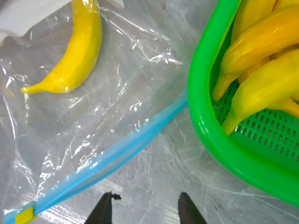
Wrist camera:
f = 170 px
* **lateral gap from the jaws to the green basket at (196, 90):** 3 cm to the right
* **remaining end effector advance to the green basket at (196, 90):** 5 cm
